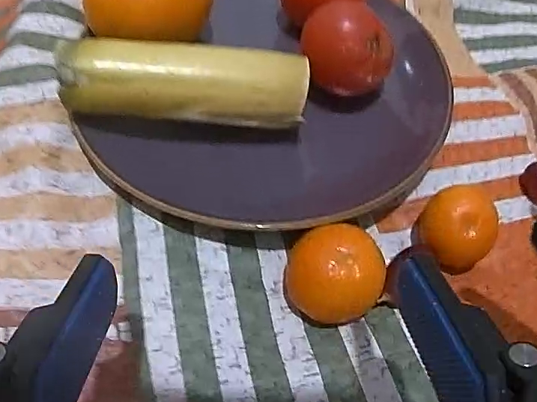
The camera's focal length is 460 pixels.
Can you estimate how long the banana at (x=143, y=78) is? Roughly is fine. 0.10 metres
